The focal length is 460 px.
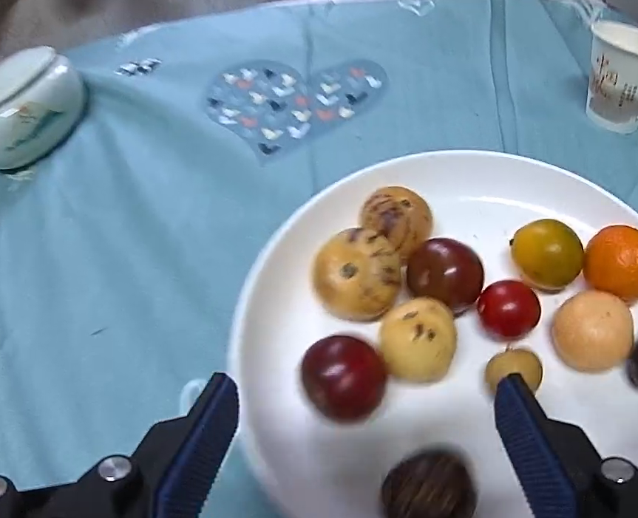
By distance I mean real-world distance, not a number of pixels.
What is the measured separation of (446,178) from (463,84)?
153mm

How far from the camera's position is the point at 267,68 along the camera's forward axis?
413 millimetres

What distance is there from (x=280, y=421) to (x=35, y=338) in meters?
0.185

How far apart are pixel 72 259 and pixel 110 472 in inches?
10.55

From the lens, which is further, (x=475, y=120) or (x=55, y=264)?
(x=475, y=120)

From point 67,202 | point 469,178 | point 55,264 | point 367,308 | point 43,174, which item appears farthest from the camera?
point 43,174

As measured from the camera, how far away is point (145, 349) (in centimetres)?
24.9

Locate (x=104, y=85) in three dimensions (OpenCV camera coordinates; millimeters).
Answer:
(-234, -184, 425)

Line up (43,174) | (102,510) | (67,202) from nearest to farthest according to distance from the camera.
(102,510), (67,202), (43,174)

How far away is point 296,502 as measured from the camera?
0.537 feet

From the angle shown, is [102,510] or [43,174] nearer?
[102,510]

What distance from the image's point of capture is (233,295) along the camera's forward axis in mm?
263

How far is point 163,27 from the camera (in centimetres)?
50.8

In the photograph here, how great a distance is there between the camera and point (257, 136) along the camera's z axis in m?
0.355

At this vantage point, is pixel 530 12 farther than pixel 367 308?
Yes

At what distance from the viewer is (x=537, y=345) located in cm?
21.8

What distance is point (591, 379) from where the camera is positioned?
20.2 centimetres

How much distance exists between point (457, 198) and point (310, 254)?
0.334 feet

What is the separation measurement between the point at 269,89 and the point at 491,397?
321 mm

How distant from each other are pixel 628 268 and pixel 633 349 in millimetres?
43

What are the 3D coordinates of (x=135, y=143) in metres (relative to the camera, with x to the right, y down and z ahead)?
(-0.161, -0.099, 0.365)

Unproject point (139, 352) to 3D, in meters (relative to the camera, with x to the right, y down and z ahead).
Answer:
(-0.106, 0.054, 0.249)

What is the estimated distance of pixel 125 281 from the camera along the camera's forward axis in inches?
11.04
